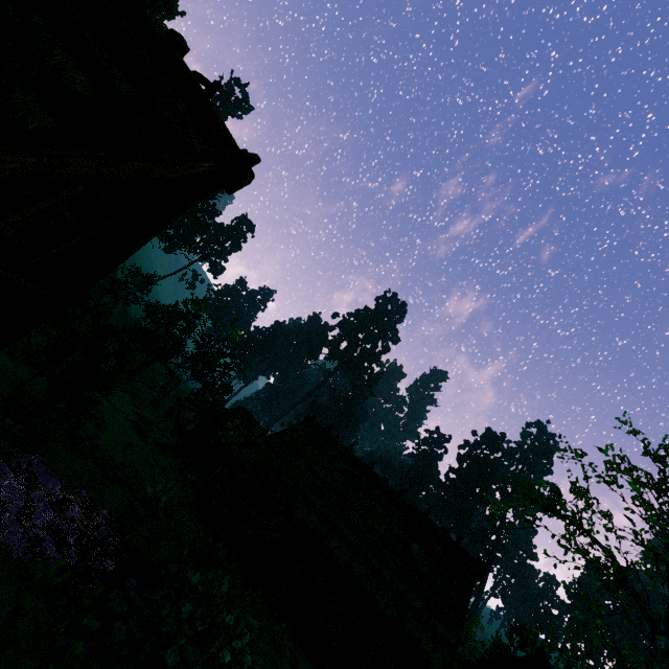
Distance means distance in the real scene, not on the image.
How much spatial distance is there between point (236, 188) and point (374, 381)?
7120 cm

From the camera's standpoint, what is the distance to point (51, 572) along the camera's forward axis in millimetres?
6781

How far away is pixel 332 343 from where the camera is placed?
253 feet

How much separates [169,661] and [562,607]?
9702 centimetres

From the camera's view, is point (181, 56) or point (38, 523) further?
point (38, 523)

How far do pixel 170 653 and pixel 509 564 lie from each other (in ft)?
309

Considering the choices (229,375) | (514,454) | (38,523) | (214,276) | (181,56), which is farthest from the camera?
(514,454)

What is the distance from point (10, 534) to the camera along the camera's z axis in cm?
759

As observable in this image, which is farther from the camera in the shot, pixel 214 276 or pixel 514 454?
pixel 514 454

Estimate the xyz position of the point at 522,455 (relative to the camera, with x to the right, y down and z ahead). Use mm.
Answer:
(43087, 27725, 76812)

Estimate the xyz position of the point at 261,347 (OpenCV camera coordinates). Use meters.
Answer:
(-16.22, 2.92, 74.69)

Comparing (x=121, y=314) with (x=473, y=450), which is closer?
(x=121, y=314)

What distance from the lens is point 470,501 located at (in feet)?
226

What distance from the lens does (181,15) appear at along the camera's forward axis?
127 ft

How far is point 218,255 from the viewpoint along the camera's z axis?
67.7 meters

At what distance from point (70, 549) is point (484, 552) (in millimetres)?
74217

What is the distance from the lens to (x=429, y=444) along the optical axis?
253 feet

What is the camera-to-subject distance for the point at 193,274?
6944 centimetres

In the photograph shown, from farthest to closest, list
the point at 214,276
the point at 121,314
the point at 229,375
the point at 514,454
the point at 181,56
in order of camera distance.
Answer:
the point at 514,454
the point at 214,276
the point at 121,314
the point at 229,375
the point at 181,56

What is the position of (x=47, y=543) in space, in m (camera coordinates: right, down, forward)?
(-7.47, 5.43, 8.70)

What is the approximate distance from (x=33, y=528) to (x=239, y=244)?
67456mm

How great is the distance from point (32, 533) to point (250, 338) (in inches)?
2618

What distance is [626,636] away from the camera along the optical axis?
7338 centimetres
